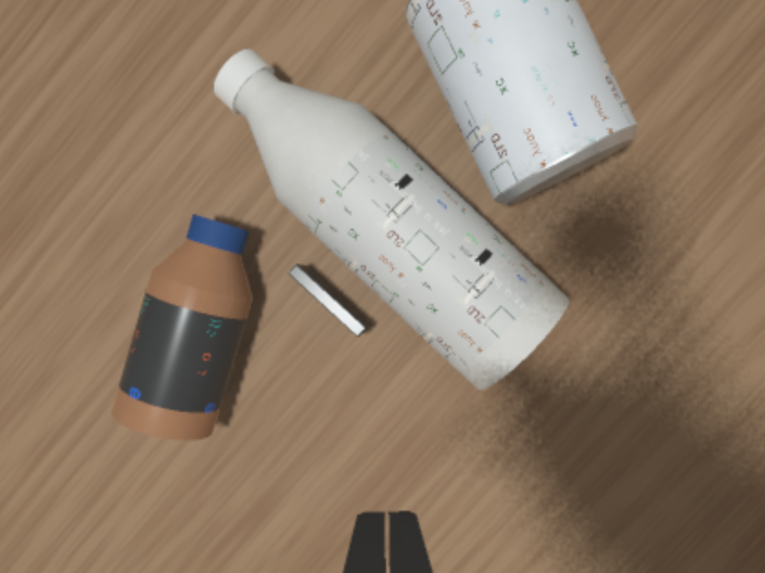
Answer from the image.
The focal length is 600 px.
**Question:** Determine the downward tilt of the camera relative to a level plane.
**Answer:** 86 degrees

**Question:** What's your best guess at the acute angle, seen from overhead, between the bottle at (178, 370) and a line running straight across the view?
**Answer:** 73 degrees

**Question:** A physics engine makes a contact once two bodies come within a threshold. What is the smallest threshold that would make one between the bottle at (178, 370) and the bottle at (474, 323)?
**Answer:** 2.4cm

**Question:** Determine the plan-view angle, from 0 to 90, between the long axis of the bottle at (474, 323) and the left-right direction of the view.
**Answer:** 43 degrees

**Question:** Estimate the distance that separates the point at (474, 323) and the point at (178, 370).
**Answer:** 14.7cm

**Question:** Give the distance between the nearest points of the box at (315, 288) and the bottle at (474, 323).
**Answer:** 1.7cm

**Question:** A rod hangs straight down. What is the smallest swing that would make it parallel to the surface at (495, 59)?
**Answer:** 64 degrees

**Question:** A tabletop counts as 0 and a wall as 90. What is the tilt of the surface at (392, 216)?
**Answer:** 1 degree

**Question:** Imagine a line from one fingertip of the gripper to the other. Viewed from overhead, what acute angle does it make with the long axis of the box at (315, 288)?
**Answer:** 43 degrees

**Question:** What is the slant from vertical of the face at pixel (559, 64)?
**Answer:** 79 degrees

